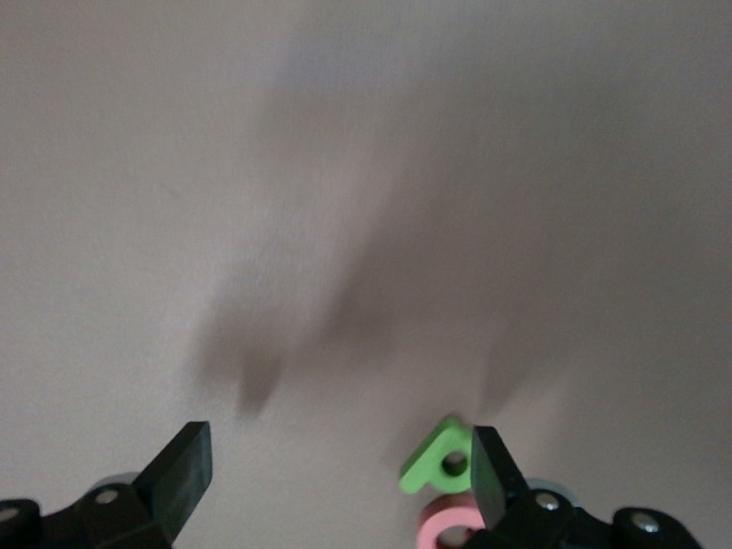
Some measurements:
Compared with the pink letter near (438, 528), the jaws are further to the left in the image.
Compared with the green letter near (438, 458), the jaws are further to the left in the image.
